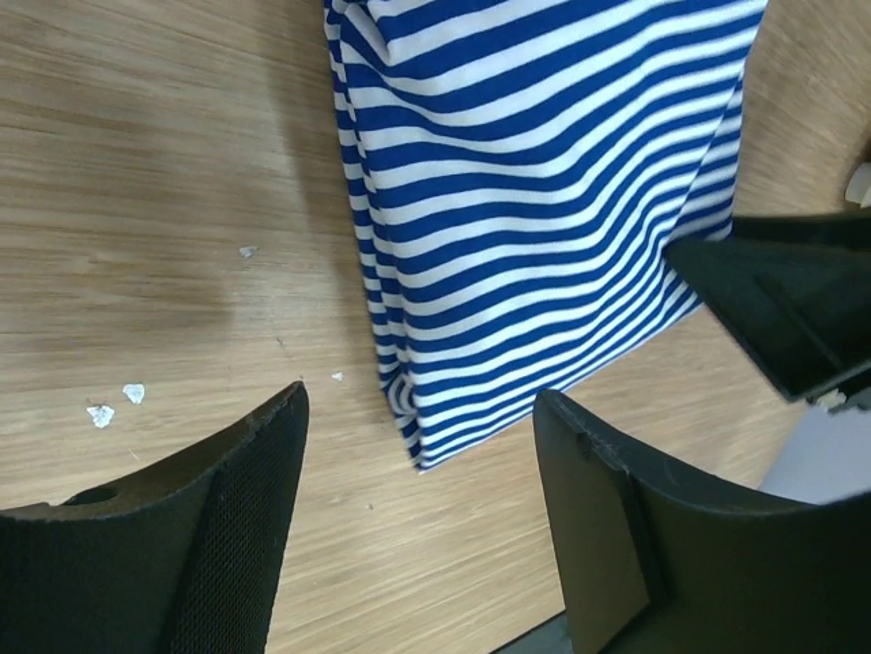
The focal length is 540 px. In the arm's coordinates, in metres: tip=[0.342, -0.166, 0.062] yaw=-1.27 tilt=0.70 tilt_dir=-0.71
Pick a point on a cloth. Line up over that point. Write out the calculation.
Cloth: at (534, 146)
Spot straight below the gripper: (341, 324)
Error right in the image ≈ 0.045 m
Error up in the image ≈ 0.060 m
Image right, in the arm's axes = (cos(yaw), sin(yaw)) = (cos(-1.27), sin(-1.27)) = (0.296, -0.955)
Image up, in the arm's axes = (-sin(yaw), cos(yaw)) = (0.955, 0.296)
Move = error right × image right + error up × image up = 0.045 × (0.296, -0.955) + 0.060 × (0.955, 0.296) = (0.071, -0.025) m
New position = tip + move = (0.342, -0.166) + (0.071, -0.025) = (0.413, -0.191) m
Length of the move = √(0.071² + (-0.025)²) = 0.075 m
Lined up before moving (within 0.02 m)? 0.075 ≥ 0.02, so no
